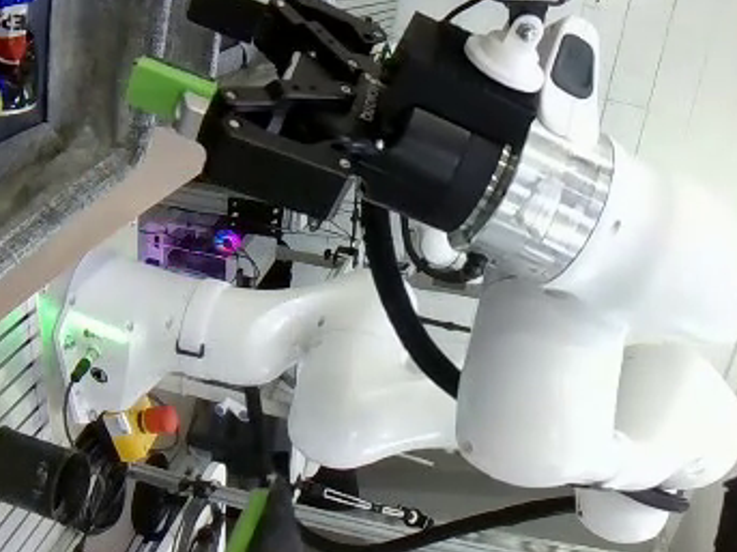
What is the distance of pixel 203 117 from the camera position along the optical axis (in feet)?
1.035

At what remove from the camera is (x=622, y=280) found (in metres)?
0.377

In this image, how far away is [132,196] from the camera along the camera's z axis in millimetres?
681

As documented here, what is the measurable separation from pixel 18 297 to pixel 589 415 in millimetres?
400

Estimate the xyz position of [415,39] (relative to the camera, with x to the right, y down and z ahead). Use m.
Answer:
(0.020, -0.107, 0.343)

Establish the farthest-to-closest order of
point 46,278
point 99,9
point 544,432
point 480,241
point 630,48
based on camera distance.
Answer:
point 630,48 > point 46,278 > point 99,9 > point 544,432 > point 480,241

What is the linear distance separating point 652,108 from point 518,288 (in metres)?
3.233

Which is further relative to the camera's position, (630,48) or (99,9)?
(630,48)

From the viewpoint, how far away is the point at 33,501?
748mm

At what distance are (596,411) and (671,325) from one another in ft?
0.257

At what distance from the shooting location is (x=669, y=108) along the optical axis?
3.312 meters

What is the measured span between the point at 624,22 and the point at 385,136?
10.699 feet

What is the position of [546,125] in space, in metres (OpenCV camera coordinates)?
(0.081, -0.070, 0.350)

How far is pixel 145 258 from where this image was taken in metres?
2.644

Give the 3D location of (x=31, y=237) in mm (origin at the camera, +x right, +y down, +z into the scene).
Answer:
(-187, -22, 405)

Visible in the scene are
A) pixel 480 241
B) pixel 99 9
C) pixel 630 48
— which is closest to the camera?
pixel 480 241

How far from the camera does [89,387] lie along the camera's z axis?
883 mm

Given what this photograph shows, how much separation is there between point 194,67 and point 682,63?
10.320ft

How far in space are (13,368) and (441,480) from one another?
359.2 cm

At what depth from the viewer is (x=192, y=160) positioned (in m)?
0.803

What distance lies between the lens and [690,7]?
10.192 ft

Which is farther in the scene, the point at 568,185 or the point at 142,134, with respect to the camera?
the point at 142,134

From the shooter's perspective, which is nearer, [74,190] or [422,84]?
[422,84]
